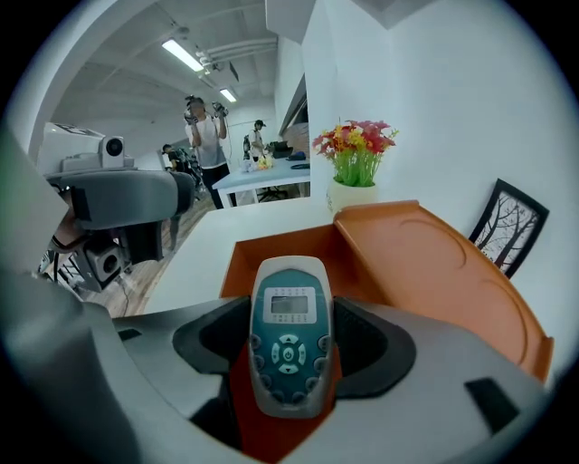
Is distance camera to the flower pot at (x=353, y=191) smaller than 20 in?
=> Yep
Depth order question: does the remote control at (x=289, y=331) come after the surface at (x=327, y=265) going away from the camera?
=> Nope
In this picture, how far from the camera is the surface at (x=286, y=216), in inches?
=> Approx. 12.8 in
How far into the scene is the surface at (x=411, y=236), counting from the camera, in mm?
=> Approx. 118 mm
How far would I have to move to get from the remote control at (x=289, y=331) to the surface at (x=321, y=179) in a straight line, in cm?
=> Approx. 66.4 cm
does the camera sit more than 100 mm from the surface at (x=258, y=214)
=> Yep
